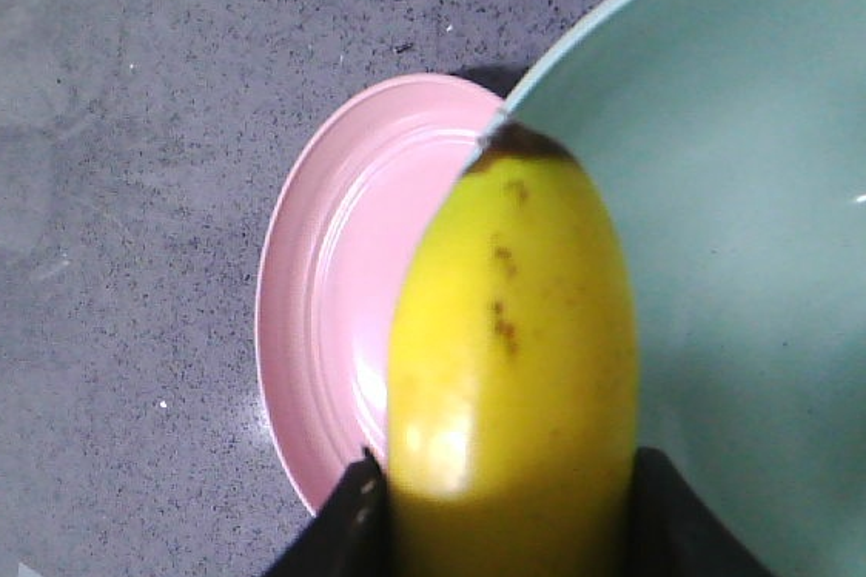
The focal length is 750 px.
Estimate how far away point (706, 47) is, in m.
0.169
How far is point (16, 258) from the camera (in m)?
0.714
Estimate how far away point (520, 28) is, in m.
0.305
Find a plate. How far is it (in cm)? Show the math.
Pixel: (367, 185)
Opposite edges: (285, 466), (414, 74)
Size in the image = √((414 - 285)² + (466 - 74)²) = 413 px
Real size ≈ 18.9 cm
Distance = focal length · real size / size in the image = 750 · 18.9 / 413 = 34.3 cm
